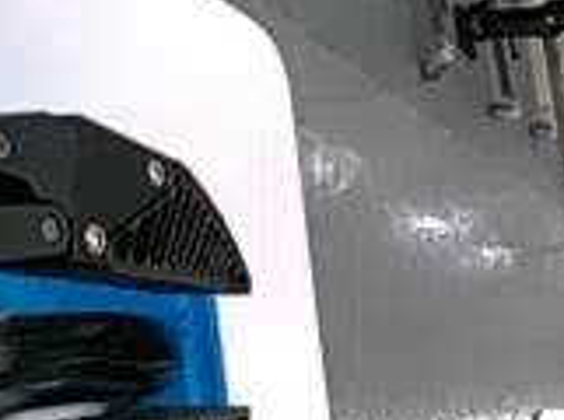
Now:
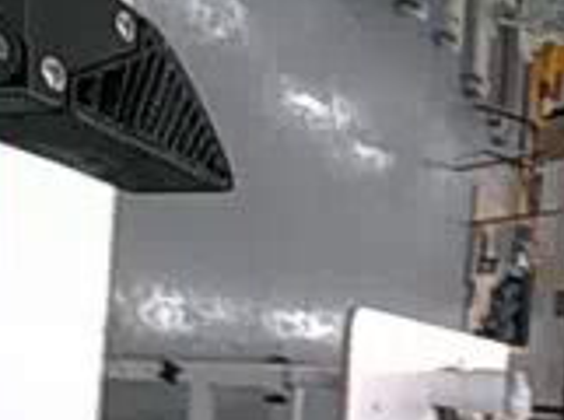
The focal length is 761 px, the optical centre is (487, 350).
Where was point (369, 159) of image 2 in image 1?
[497, 260]
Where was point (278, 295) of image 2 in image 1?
[443, 410]
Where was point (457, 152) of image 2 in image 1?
out of view
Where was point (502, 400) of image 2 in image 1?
out of view
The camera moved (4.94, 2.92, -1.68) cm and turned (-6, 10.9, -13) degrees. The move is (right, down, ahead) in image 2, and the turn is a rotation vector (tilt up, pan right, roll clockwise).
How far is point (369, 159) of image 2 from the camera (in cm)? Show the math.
Match in image 1: (497, 260)
Lens distortion: small
Without the rotation = (497, 260) rotated by (6, -10.9, 13) degrees = (381, 165)
Disparity in x = 381 - 369 = 12 px
Pixels from centre = 381 - 487 = -106 px
Depth = (focal length × move right - pixels from centre × move ahead) / disparity = (761 × 4.94 - (-106) × (-1.68)) / 12 = (3759.34 - 178.08) / 12 = 3581.26 / 12 = 298.4 cm
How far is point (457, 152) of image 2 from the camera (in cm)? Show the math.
Match in image 1: out of view, so can't triangulate
Depth by eye ≈ 424.4 cm
